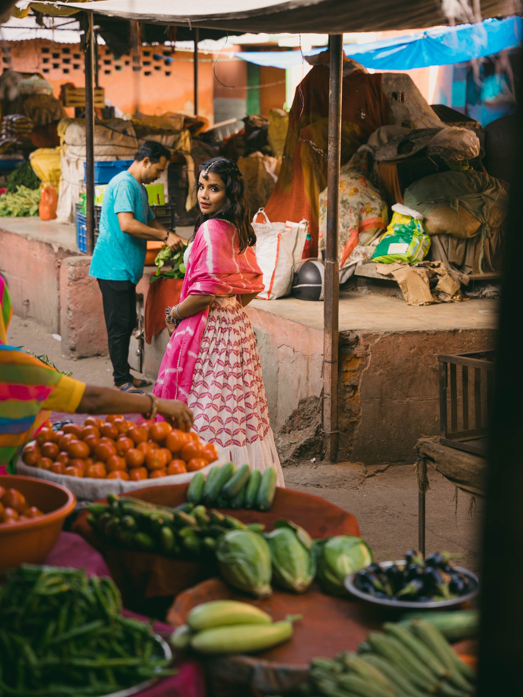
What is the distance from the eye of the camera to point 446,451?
3855 millimetres

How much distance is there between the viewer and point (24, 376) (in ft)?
7.88

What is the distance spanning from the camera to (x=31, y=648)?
1.62 metres

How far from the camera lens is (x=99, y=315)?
27.8ft

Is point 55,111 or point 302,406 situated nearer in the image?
point 302,406

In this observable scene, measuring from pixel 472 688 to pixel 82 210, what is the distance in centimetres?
795

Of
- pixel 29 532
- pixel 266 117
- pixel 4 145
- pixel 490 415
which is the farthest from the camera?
pixel 266 117

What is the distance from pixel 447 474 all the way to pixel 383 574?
6.29ft

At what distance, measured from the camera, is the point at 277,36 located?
1695cm

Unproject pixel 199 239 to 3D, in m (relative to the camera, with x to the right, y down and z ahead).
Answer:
(-0.35, -0.61, 4.26)

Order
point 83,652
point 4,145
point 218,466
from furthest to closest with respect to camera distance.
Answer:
point 4,145 > point 218,466 > point 83,652

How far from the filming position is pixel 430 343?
5543 millimetres

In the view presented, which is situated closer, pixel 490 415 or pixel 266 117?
pixel 490 415

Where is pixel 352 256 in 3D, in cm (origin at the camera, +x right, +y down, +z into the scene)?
(86, -87, 718)

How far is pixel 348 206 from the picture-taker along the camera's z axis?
24.0ft

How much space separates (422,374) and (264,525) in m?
3.43

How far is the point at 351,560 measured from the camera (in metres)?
2.06

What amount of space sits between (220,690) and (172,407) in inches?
46.5

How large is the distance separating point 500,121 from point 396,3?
4.56m

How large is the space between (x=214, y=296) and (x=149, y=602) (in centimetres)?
237

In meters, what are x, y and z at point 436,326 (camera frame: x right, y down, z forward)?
(1.29, -0.16, 5.61)

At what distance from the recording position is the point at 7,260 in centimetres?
1071

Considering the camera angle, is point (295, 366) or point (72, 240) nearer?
point (295, 366)
